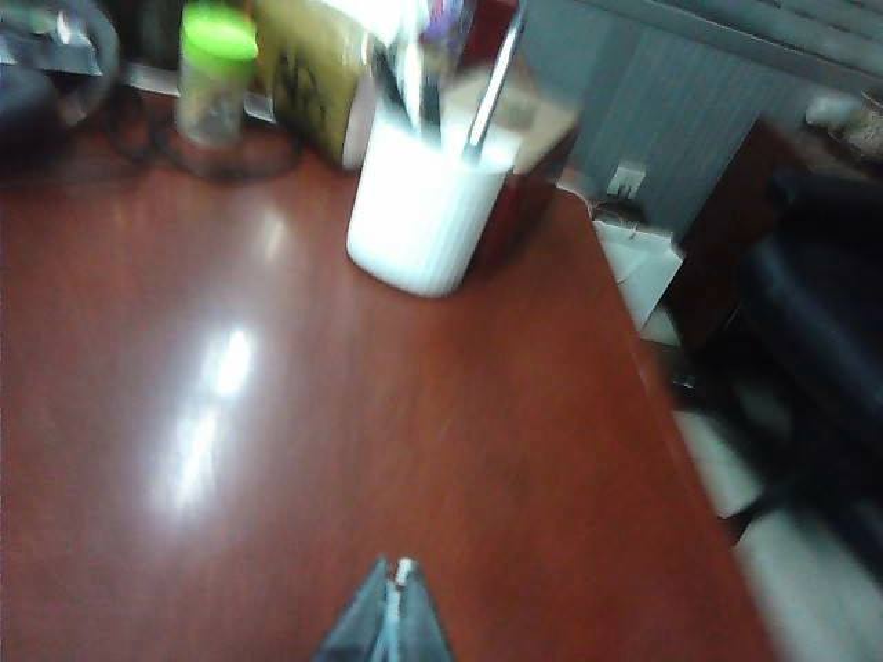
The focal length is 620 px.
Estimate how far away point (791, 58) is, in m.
1.618
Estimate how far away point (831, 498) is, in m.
1.445
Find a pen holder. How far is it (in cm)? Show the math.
Location: (424, 200)
Opposite edges: (359, 185), (482, 230)
Apparent size = sqrt((482 - 359)**2 + (230 - 185)**2) = 131 px
Real size ~ 8.3 cm
Distance from the camera = focal length * real size / apparent size = 620 * 8.3 / 131 = 39.3 cm
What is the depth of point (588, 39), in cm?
157.3
